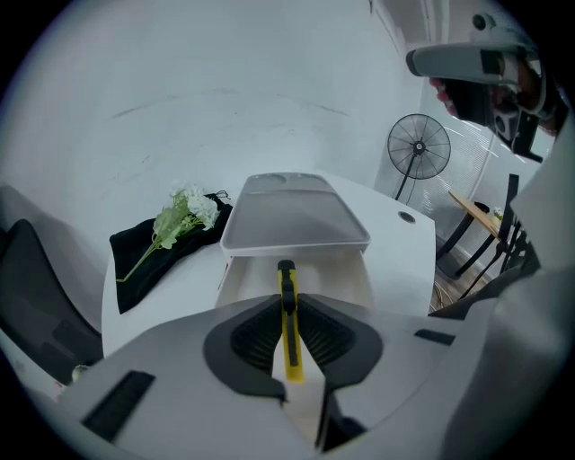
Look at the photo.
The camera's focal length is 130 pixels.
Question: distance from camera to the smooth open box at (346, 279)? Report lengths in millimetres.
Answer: 205 millimetres from the camera.

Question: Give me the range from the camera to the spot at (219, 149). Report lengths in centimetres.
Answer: 34.7 centimetres from the camera.

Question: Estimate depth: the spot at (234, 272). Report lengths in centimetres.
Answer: It's about 16.9 centimetres away.

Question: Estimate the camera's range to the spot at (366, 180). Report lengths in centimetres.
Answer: I'd estimate 145.4 centimetres.

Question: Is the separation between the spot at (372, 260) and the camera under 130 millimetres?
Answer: No

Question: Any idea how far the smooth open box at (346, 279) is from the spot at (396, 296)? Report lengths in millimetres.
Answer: ~103 millimetres

